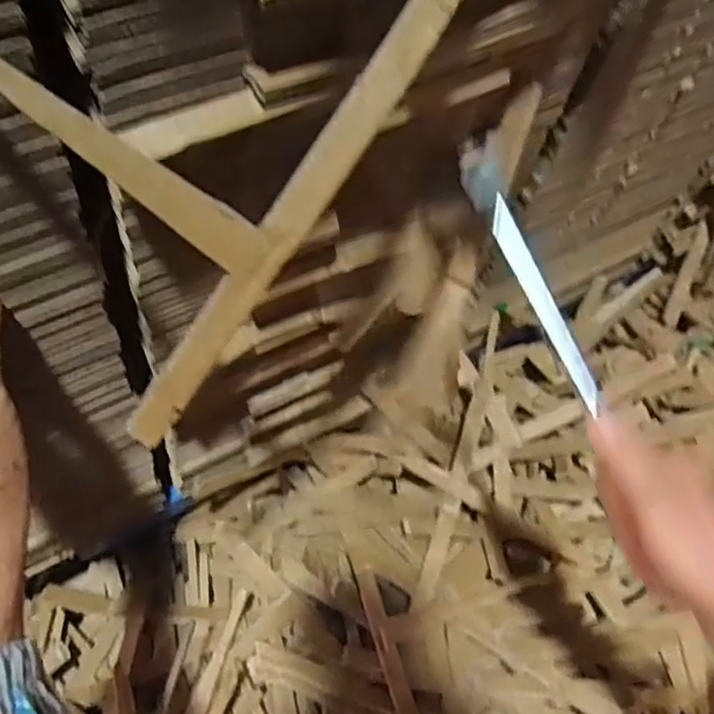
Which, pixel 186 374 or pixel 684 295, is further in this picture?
pixel 684 295

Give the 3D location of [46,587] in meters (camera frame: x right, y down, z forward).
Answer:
(-0.308, 0.228, 0.668)

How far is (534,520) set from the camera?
0.721 meters

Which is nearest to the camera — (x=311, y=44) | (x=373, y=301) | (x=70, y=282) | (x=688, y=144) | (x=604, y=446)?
(x=311, y=44)

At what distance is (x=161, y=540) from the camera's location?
2.264ft

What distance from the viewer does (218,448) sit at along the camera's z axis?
1.965ft

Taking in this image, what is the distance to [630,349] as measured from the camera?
795 millimetres

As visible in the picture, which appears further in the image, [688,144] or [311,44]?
[688,144]

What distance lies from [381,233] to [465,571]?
36.8cm

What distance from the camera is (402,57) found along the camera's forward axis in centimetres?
25.4

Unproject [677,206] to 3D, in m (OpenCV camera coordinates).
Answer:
(0.347, -0.166, 0.773)

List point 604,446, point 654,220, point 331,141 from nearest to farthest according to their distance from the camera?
point 331,141 < point 604,446 < point 654,220

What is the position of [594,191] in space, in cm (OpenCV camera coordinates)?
(20.8, -14.8, 61.9)

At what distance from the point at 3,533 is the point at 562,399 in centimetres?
62.7

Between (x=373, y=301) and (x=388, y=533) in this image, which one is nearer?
(x=373, y=301)

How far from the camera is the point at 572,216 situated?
24.92 inches

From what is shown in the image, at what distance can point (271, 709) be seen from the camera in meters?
0.592

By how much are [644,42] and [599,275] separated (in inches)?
14.11

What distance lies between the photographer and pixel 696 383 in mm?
762

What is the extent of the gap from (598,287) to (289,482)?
1.324ft

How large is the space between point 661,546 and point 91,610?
0.559m

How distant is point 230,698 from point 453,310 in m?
0.365

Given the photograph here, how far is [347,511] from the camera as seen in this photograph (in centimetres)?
68.5
